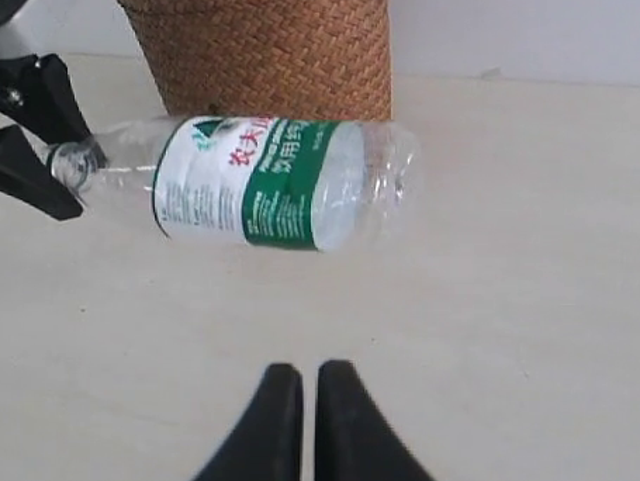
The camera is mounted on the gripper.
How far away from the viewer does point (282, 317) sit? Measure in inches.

Roughly 19.6 in from the viewpoint.

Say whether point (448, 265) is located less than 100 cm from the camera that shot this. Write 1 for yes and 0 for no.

1

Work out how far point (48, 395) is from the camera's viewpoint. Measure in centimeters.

Approximately 47.9 cm.

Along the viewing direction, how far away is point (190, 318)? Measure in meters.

It's 0.514 m away.

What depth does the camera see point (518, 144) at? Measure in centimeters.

Approximately 60.9 cm.

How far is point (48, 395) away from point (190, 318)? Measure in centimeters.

Straight line: 10.8 cm.

